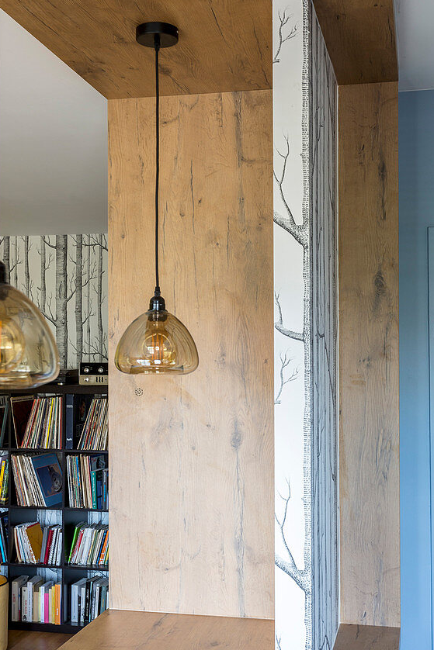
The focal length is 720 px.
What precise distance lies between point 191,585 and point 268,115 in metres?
1.45

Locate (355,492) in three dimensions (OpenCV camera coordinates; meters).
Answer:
(0.43, 0.53, 2.24)

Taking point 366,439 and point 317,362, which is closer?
point 317,362

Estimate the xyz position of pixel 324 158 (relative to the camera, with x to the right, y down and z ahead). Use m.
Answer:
(0.27, -0.43, 1.87)

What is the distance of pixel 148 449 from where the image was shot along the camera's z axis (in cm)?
225

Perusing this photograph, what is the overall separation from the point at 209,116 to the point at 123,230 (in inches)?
17.4

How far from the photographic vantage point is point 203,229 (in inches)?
88.3

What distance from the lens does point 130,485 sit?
2254 mm

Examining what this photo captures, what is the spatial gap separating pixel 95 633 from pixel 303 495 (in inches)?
34.8

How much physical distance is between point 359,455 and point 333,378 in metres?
0.37

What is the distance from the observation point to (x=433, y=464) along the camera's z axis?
2.48 m

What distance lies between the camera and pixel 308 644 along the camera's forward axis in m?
1.48

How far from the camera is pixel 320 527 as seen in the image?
5.45ft

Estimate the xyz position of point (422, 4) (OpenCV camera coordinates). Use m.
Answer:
(0.56, -0.87, 1.99)

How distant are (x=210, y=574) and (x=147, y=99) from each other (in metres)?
1.49

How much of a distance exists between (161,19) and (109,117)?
2.14 feet

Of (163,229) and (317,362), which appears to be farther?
(163,229)

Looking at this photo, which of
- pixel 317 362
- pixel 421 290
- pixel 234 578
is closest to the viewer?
pixel 317 362

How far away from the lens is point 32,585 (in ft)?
16.4

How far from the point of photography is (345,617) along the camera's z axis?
7.18ft

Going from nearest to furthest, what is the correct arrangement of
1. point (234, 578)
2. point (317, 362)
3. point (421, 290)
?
1. point (317, 362)
2. point (234, 578)
3. point (421, 290)

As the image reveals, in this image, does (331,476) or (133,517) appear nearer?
(331,476)

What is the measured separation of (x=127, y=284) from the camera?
231 centimetres
